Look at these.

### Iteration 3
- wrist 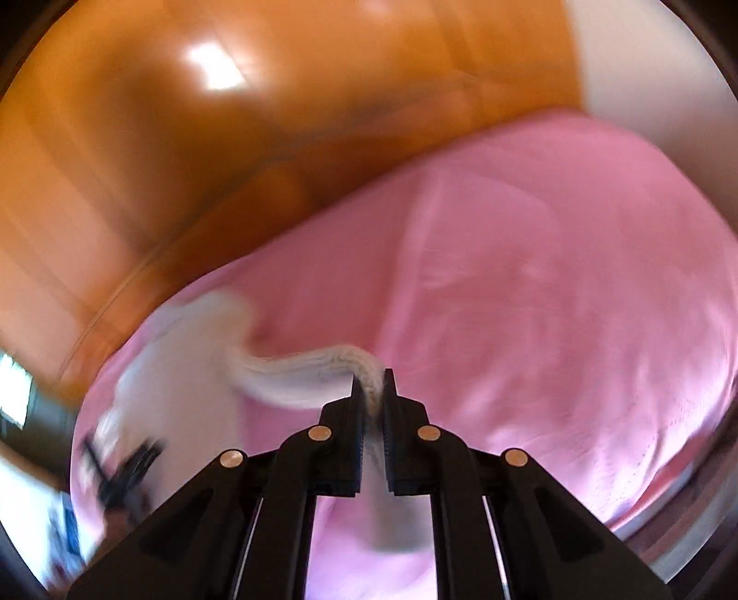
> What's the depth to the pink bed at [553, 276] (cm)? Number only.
27.1
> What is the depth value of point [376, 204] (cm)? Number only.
46.6
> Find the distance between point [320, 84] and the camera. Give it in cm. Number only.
39.0
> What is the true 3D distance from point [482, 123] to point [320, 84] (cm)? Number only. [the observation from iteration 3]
35.6

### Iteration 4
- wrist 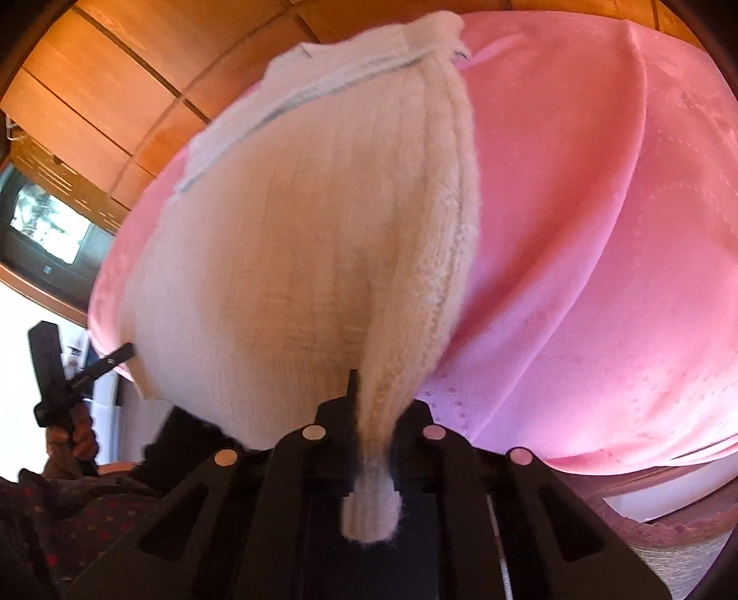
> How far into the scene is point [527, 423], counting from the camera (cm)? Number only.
9.2
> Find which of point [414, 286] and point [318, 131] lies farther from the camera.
point [318, 131]
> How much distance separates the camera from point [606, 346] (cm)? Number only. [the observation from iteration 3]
19.8
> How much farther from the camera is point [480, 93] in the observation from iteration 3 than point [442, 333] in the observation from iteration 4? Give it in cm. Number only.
34.3
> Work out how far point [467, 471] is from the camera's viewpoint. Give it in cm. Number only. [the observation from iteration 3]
6.1
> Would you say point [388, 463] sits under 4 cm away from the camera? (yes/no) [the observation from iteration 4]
no
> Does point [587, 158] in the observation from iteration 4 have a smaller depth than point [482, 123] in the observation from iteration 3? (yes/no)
yes
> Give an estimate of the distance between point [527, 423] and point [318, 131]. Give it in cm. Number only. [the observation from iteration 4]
23.9
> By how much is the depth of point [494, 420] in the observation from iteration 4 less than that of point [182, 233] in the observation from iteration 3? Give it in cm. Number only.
42.3
